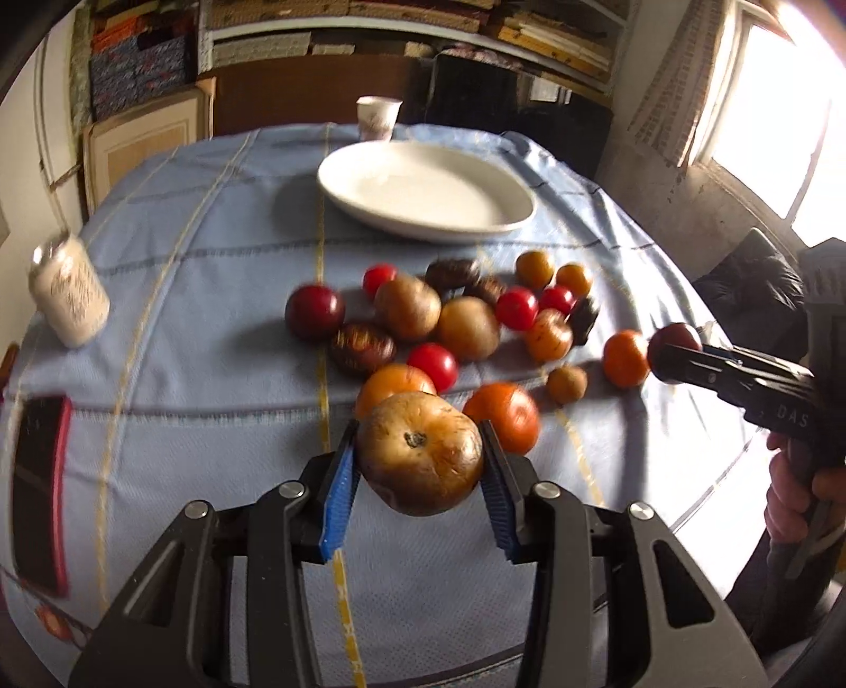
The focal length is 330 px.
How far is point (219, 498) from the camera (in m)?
0.139
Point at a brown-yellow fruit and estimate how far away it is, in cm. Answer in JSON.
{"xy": [420, 452], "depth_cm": 9.5}
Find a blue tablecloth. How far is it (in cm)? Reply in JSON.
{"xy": [211, 296], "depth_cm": 22.4}
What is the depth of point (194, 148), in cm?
42.2
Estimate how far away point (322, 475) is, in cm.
8.2
